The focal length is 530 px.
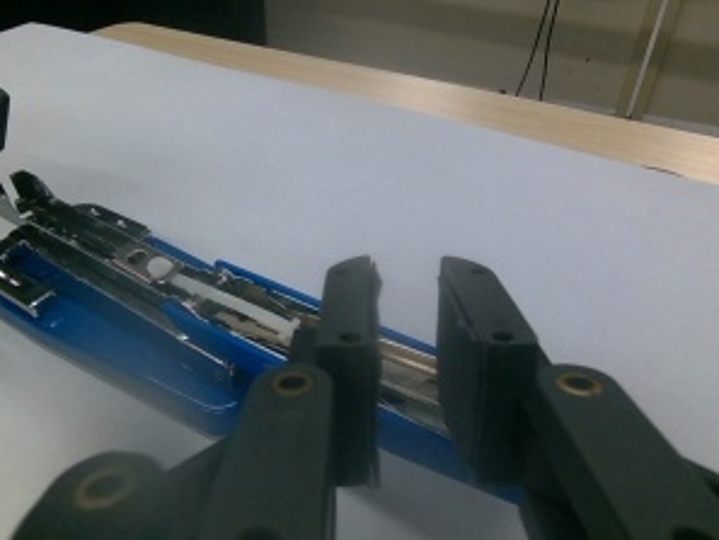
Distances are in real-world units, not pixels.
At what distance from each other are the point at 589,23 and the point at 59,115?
121.9 cm

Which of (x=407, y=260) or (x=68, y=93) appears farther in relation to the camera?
(x=68, y=93)

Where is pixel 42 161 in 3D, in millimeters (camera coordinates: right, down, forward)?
(-175, -60, 289)

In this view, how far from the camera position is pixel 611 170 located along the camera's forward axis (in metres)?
0.263

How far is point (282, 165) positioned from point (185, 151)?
0.195ft

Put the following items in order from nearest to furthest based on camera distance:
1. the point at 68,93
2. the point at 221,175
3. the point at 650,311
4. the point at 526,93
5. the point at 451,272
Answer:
the point at 451,272, the point at 650,311, the point at 221,175, the point at 68,93, the point at 526,93

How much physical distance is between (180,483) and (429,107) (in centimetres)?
35.2

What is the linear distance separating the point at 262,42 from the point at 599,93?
826mm

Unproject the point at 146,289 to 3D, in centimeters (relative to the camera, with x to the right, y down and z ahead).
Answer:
(-6.7, 0.6, 16.4)

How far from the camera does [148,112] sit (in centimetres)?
33.1

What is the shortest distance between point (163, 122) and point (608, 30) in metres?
1.198

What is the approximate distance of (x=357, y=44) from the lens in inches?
58.22

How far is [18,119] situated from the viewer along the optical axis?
330 millimetres

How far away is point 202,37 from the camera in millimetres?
513

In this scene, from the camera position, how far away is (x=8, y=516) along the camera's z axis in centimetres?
14.0

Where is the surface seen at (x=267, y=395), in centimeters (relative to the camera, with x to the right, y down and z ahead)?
(-1.2, 1.6, 6.8)

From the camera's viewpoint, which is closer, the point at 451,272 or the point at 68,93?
the point at 451,272

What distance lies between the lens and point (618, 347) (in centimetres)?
17.7

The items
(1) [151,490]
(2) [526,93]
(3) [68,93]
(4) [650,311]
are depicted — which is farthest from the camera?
(2) [526,93]

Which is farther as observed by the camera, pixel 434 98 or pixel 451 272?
pixel 434 98

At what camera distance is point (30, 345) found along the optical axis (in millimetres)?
186

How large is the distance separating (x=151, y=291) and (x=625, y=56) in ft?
4.397

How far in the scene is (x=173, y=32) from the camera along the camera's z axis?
0.529m
